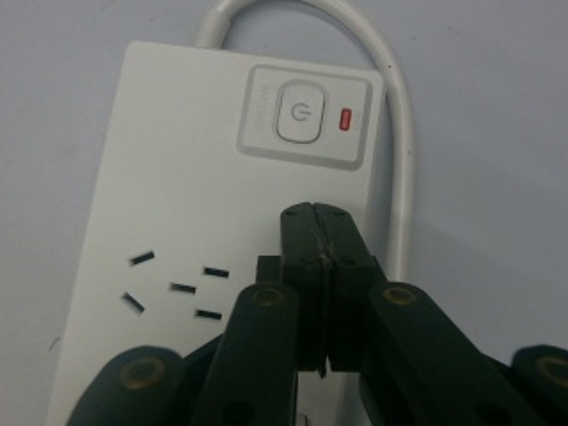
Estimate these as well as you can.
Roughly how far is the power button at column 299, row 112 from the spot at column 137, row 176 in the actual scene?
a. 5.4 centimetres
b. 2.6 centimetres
a. 5.4 centimetres

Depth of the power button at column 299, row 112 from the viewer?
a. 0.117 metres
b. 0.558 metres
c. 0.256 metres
a. 0.117 metres

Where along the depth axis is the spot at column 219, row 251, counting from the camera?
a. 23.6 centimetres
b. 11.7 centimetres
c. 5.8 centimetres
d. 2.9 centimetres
b. 11.7 centimetres

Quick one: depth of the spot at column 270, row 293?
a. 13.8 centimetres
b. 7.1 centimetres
b. 7.1 centimetres

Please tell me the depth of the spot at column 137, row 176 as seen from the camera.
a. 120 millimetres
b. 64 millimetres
a. 120 millimetres

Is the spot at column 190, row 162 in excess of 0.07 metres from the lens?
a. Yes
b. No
a. Yes

